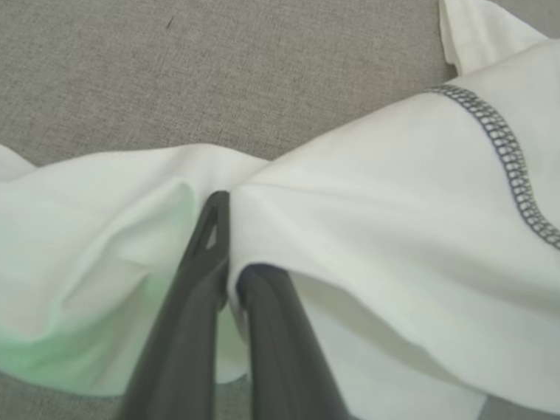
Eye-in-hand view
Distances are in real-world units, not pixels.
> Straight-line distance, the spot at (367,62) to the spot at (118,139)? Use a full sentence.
From the spot at (367,62) to the spot at (118,139) it is 5.1 inches.
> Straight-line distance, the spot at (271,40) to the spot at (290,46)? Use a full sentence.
From the spot at (271,40) to the spot at (290,46) it is 0.4 inches.
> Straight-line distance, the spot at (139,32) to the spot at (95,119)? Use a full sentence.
From the spot at (139,32) to the spot at (95,119) it is 2.2 inches.
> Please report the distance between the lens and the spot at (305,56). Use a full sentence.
The camera sees the spot at (305,56) at a depth of 7.1 inches.
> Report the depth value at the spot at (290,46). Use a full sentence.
The distance from the camera to the spot at (290,46) is 7.1 inches.
